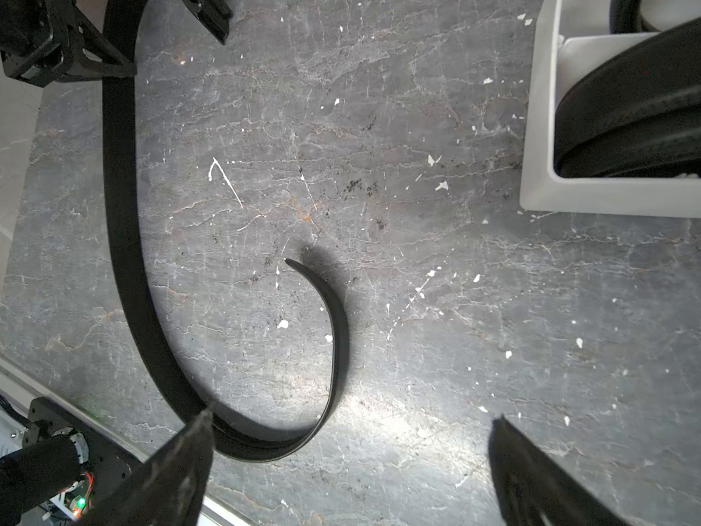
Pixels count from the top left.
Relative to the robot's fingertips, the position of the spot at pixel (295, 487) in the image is lower.
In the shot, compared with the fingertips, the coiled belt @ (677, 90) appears higher.
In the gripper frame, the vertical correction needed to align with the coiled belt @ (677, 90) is 3.7 in up.
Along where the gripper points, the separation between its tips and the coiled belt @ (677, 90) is 3.2 in.
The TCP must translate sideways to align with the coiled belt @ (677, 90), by 5.3 in to the right.
